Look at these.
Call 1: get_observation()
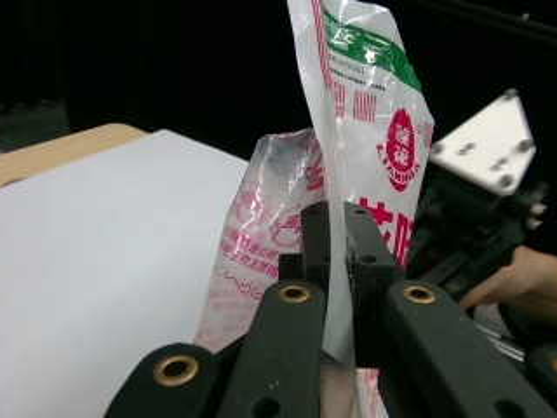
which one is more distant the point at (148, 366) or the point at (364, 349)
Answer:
The point at (364, 349) sits farther back.
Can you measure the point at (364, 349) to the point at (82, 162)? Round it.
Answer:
Around 53 cm, point to point.
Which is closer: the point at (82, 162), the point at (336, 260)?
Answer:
That would be the point at (336, 260).
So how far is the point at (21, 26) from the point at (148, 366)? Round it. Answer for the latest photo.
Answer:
My estimate is 269 cm.
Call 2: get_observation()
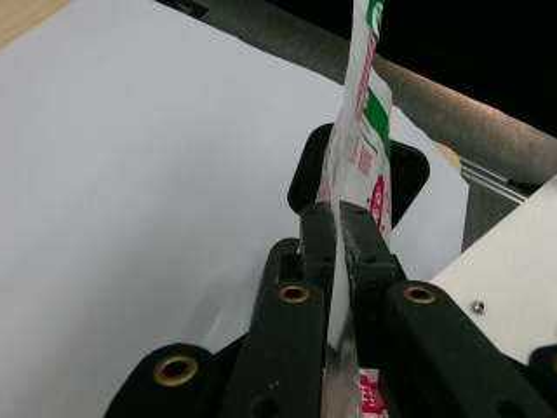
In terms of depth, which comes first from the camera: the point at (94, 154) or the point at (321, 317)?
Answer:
The closer one is the point at (321, 317).
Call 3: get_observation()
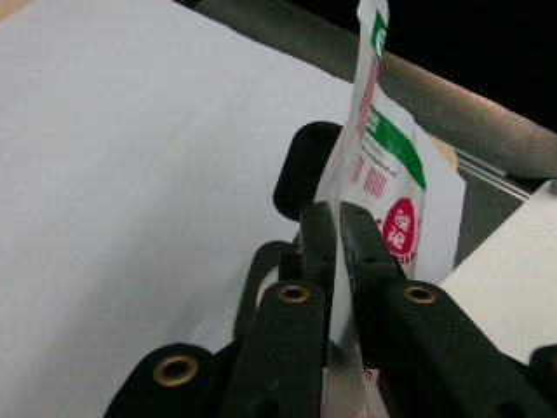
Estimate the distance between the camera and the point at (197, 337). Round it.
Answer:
28 cm, roughly.
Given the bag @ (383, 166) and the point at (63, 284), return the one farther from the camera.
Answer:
Looks like the point at (63, 284).
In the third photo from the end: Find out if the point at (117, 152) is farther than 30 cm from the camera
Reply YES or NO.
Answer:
YES
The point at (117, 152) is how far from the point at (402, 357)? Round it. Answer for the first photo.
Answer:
The distance is about 57 cm.
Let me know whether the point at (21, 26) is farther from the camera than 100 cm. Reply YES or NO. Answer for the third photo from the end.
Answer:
YES
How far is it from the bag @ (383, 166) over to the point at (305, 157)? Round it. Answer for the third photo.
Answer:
~6 cm
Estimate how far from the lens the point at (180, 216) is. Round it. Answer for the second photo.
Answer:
Looks like 34 cm.
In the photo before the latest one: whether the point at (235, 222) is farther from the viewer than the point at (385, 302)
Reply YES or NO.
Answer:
YES
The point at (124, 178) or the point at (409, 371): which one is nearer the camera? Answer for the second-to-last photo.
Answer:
The point at (409, 371), I think.
